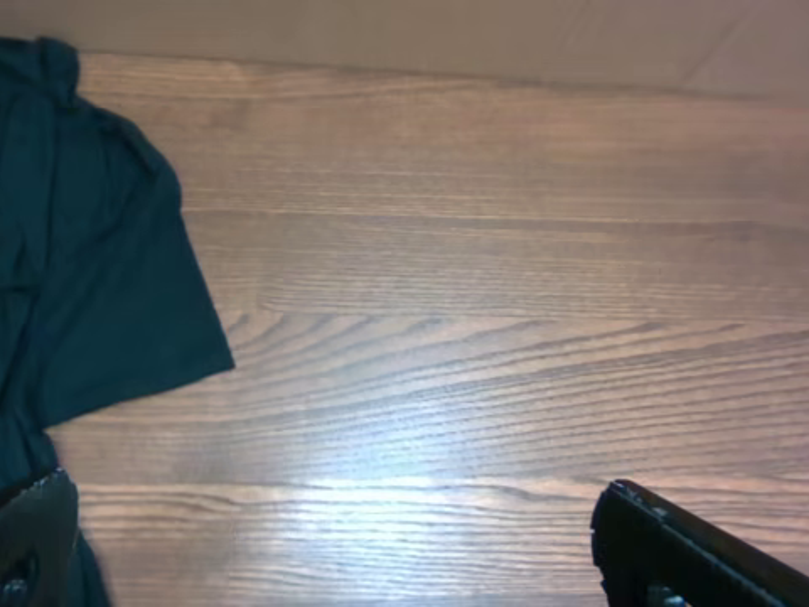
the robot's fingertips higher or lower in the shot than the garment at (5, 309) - lower
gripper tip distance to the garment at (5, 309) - 357 mm
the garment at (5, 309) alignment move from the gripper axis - 227 mm left / 93 mm down
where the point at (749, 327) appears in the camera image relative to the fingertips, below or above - above
